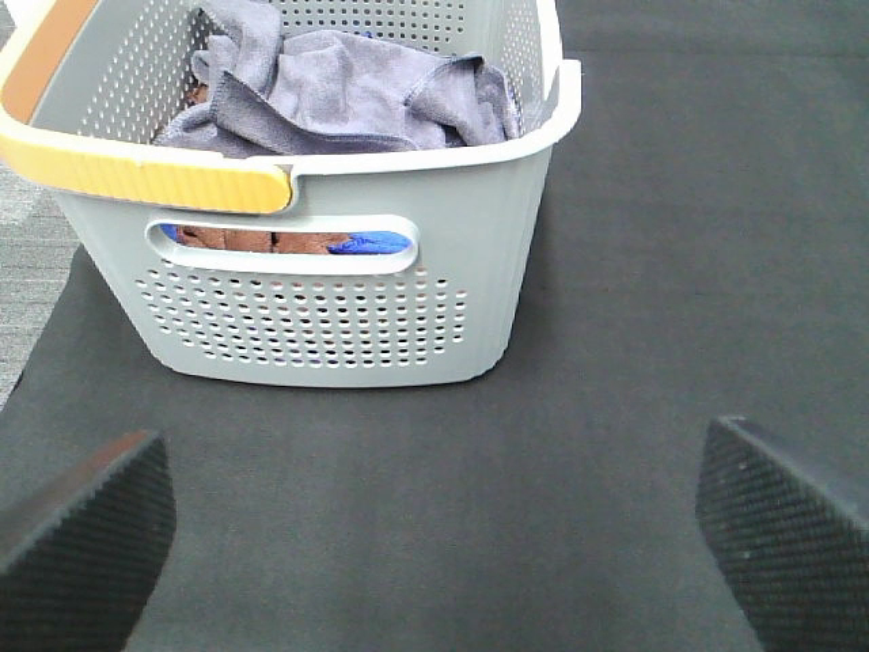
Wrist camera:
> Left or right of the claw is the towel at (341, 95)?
left
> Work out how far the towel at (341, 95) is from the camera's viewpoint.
about 49.2 centimetres
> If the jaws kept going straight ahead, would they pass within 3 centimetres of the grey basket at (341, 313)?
no
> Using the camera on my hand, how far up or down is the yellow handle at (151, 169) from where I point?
2.5 centimetres up
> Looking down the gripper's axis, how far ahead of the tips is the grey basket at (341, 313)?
about 21.8 centimetres
